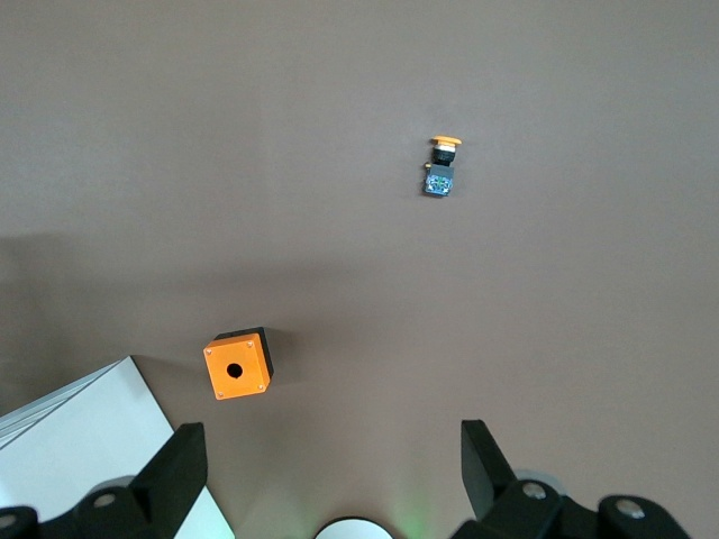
the spot at pixel column 300, row 293 distance from viewpoint ... 25.4 inches
estimated depth of the spot at pixel column 280, row 494 ... 27.8 inches
measured depth of the spot at pixel column 244, row 366 ... 23.6 inches
the spot at pixel column 322, row 336 distance from viewpoint ... 25.8 inches
the spot at pixel column 82, row 392 depth (from camera) ... 21.0 inches
the spot at pixel column 100, row 327 depth ... 25.7 inches
